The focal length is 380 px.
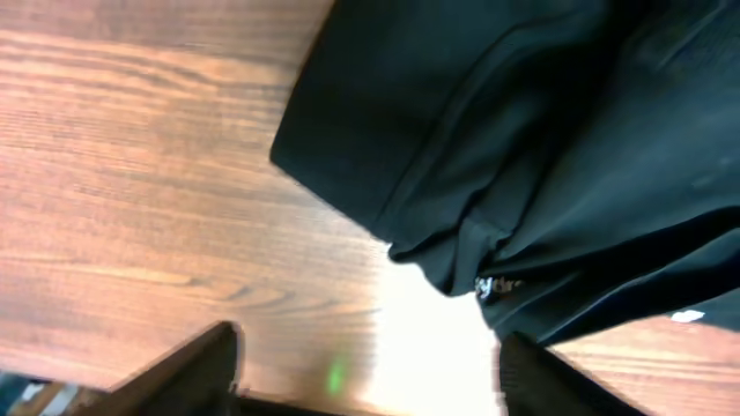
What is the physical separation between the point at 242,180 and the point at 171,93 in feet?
0.173

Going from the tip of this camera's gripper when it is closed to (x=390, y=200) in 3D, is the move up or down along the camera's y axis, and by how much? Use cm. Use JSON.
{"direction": "up", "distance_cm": 3.7}

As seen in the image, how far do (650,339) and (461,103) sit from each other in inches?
8.24

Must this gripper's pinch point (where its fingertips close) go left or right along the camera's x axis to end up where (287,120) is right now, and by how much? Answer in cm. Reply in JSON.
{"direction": "left", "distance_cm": 3.3}

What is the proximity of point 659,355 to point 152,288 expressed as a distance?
1.182ft

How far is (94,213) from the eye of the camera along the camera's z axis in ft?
0.772

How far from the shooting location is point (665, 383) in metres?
0.265

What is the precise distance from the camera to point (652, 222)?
14.7 cm

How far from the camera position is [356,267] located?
0.231 m

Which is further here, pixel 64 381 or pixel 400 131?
pixel 64 381

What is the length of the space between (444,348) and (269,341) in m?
0.143

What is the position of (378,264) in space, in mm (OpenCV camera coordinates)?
(5, 33, 226)

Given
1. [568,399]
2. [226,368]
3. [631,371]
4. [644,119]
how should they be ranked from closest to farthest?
[568,399] < [226,368] < [644,119] < [631,371]

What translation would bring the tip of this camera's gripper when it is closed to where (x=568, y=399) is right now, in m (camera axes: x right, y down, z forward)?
(0.034, -0.002, -0.033)

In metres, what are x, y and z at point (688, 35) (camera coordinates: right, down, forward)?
(0.091, -0.050, 0.106)

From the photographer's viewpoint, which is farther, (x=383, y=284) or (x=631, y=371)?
(x=631, y=371)

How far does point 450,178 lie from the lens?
6.01 inches

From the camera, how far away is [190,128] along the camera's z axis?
181 millimetres

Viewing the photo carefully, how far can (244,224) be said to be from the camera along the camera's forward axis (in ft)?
0.722

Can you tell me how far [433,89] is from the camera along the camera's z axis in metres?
0.142

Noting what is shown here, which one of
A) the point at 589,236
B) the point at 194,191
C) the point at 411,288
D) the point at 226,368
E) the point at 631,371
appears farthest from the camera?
the point at 631,371

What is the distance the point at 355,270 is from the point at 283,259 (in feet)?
0.150

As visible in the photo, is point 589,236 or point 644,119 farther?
point 589,236

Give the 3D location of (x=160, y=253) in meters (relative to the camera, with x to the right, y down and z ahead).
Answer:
(-0.143, 0.030, 0.253)

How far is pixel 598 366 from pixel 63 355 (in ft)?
1.702

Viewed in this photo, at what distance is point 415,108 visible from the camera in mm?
145

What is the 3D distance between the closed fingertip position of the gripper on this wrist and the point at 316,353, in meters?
0.237
